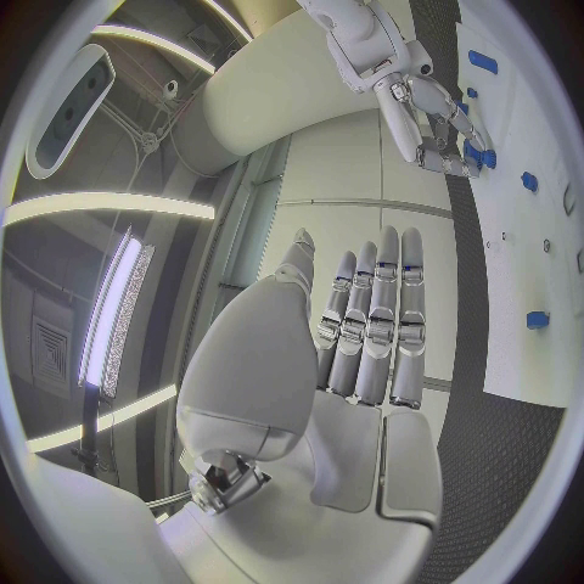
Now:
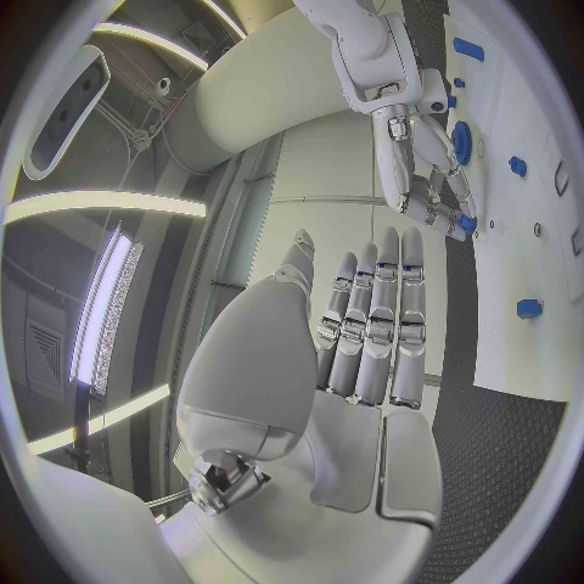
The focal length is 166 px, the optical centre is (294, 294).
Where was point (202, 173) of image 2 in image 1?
[210, 175]
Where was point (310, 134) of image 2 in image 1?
[317, 137]
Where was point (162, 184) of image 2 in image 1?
[170, 186]
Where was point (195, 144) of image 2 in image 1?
[202, 147]
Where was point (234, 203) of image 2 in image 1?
[241, 206]
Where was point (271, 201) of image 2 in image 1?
[279, 203]
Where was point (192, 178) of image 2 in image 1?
[200, 180]
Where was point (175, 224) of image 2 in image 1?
[184, 226]
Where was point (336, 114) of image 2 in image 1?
[343, 117]
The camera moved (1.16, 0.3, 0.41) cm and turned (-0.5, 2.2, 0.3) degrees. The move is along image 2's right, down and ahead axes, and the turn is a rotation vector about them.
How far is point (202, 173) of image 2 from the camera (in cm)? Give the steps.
In image 1: (210, 175)
Lens distortion: too large to triangulate
Depth by eye ≈ 161.4 cm
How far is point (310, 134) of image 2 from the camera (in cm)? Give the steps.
In image 1: (317, 137)
Lens distortion: small
Corrected for the turn = (317, 137) rotated by (0.5, -2.2, -0.3) degrees = (310, 135)
Disparity in y = 135 − 134 = 1 px, too small to triangulate
Depth by eye ≈ 122.3 cm
